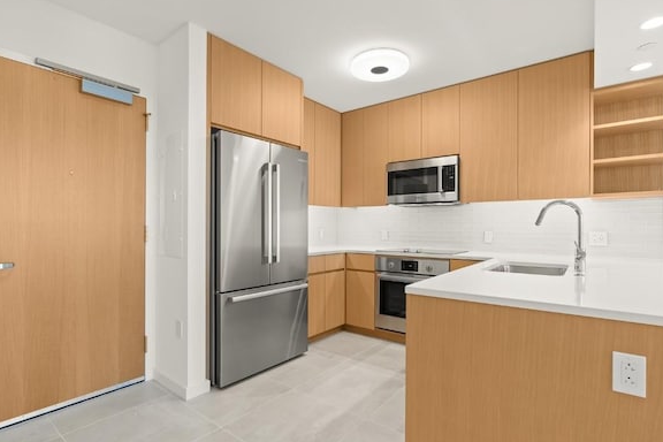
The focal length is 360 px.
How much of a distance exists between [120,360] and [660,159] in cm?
420

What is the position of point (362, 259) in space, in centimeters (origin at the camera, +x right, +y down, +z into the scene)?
(33, 42, 384)

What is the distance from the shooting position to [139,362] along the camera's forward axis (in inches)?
104

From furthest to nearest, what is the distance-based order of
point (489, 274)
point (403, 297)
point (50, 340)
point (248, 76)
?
point (403, 297)
point (248, 76)
point (50, 340)
point (489, 274)

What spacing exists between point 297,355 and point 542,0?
3.14 meters

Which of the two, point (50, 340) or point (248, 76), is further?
point (248, 76)

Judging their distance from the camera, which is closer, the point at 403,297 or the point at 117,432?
the point at 117,432

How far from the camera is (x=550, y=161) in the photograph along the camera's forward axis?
10.2 ft

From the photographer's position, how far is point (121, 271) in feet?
8.35

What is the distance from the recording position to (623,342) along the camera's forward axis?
103cm

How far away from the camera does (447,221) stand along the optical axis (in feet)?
13.0

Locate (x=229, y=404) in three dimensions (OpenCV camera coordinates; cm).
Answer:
(-67, 121, 231)

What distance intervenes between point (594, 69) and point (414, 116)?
1.58m

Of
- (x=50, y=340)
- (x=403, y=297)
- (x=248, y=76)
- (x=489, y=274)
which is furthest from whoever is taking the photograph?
(x=403, y=297)

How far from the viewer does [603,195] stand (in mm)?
2787

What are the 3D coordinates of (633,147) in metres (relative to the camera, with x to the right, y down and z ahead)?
(2.43, -0.59, 2.91)

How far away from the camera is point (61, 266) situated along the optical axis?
7.43 feet

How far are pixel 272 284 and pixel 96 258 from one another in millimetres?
1256

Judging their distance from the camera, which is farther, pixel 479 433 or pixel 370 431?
pixel 370 431

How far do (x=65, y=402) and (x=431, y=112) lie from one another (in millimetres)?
3900

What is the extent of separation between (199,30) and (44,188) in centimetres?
146

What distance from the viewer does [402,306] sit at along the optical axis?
3557 millimetres

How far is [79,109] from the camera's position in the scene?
7.76 feet
